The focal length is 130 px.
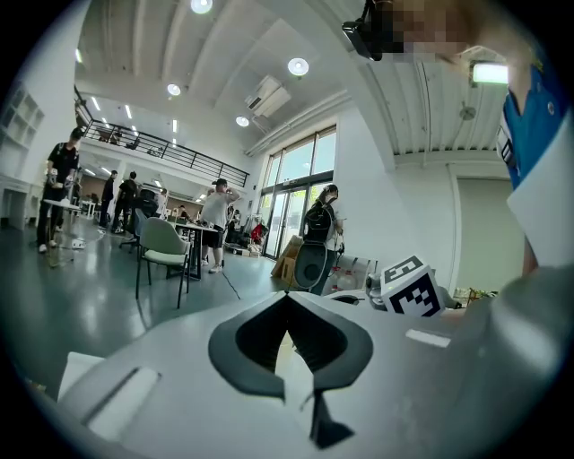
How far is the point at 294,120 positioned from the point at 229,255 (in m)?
4.852

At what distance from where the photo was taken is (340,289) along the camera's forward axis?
5.982 feet

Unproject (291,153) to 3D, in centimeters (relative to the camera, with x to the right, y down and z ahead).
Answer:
(19.9, -276.7, 486.8)

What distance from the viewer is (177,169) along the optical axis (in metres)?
4.090

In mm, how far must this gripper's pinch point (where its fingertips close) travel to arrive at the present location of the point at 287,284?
2441

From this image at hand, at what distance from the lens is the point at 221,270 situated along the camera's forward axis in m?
2.284

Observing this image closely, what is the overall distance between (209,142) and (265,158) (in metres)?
2.590

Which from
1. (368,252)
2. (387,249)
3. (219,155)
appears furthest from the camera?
(219,155)

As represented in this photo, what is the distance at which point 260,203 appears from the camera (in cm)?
555.9

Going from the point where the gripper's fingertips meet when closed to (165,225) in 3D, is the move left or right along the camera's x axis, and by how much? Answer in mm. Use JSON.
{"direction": "left", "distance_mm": 950}

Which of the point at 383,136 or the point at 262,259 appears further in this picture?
the point at 262,259

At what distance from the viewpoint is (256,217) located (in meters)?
4.720

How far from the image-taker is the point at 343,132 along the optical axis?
9.595 feet

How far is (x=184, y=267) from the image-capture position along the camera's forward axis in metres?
1.044

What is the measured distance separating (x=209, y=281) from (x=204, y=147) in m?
5.616

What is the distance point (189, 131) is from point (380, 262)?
7580 millimetres

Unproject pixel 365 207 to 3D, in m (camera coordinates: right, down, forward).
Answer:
(1.512, -0.335, 2.343)

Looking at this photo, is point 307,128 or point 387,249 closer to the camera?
point 387,249

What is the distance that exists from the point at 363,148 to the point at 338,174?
0.817m

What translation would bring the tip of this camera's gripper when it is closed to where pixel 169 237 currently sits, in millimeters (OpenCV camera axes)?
(-949, 44, 779)

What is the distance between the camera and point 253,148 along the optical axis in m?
5.548

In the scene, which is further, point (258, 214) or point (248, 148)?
point (248, 148)

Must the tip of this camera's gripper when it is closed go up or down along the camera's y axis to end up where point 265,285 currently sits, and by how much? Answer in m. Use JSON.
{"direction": "down", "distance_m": 0.944}

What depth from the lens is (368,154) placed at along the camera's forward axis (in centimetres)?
240.2

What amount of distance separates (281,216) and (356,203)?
2590 mm

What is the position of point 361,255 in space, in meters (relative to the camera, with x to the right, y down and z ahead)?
(1.388, 0.548, 2.250)

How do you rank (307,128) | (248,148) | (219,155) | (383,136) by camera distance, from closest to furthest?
(383,136)
(307,128)
(219,155)
(248,148)
